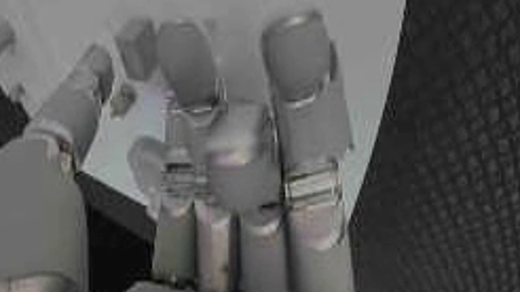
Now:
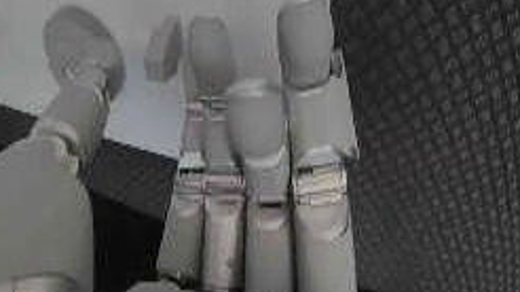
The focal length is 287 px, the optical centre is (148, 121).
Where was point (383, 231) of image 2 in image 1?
out of view
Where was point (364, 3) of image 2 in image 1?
[382, 196]
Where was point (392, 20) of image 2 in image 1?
[400, 207]
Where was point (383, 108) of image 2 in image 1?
[388, 249]
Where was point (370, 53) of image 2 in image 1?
[382, 221]
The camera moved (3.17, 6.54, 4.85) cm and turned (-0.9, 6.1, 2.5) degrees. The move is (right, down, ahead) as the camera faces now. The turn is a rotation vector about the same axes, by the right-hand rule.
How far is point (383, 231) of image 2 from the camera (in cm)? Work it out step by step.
In image 1: out of view, so can't triangulate
Depth by eye ≈ 16.0 cm
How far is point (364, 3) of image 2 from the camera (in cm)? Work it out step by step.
In image 1: (382, 196)
Lens distortion: too large to triangulate
Depth by eye ≈ 9.4 cm
